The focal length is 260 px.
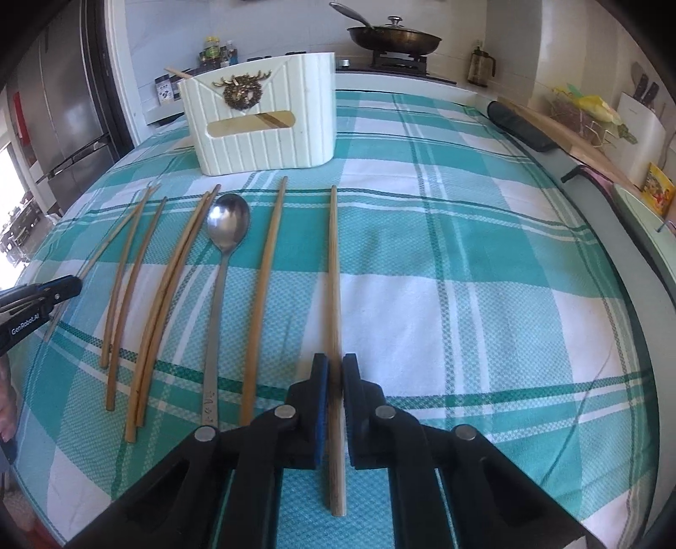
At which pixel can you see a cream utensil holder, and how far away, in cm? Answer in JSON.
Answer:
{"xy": [262, 139], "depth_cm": 22.1}

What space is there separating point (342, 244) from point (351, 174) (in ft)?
0.345

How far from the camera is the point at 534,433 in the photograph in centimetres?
9.3

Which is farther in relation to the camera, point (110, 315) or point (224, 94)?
point (224, 94)

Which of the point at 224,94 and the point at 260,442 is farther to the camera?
the point at 224,94

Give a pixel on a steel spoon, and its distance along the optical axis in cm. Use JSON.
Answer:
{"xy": [228, 220], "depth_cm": 17.3}

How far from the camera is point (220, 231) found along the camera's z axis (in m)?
0.173

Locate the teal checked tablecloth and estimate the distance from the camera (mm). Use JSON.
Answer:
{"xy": [464, 295], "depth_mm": 149}

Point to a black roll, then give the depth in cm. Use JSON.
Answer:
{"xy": [521, 126], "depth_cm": 28.5}

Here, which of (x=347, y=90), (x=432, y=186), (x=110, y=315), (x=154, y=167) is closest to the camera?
(x=110, y=315)

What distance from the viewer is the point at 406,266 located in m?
0.165

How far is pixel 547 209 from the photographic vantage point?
209mm

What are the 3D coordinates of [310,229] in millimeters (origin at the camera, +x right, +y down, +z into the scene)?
(-17, -47, 189)

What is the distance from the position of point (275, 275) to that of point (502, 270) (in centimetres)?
16.1

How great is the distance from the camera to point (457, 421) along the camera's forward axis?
10.6 cm

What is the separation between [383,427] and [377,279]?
102mm

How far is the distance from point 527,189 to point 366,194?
0.694ft

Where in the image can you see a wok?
[395, 40]

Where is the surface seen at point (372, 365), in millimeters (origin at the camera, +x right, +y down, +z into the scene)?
(20, 37, 126)

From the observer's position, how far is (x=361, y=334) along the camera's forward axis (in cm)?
13.7

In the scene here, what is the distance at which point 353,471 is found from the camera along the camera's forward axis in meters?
0.095

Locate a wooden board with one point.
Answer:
[562, 135]

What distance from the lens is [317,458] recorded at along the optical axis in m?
0.062
